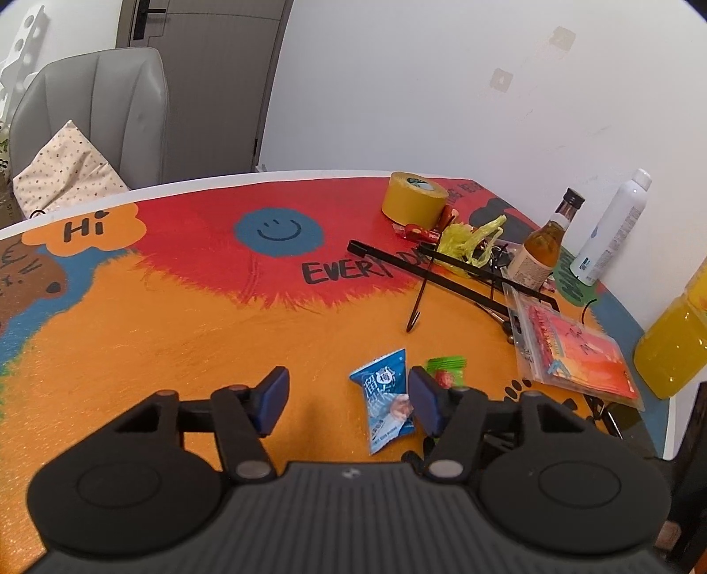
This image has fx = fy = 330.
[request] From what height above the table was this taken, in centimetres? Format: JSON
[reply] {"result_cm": 19.5}
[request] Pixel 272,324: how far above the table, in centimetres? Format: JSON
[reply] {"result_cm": 0.0}
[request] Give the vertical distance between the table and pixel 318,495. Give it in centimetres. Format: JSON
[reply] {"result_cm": 13.3}
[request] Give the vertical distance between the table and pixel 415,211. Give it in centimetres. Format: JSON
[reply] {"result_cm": 2.8}
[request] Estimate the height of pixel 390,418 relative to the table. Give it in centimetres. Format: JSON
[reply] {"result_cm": 2.5}
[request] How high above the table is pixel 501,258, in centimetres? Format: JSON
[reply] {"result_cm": 1.8}
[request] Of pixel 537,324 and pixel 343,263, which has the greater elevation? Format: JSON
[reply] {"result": "pixel 537,324"}
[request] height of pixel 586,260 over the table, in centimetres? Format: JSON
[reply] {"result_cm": 3.8}
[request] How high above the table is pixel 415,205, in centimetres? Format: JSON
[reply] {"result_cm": 3.4}
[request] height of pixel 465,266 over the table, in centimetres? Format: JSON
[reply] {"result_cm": 1.5}
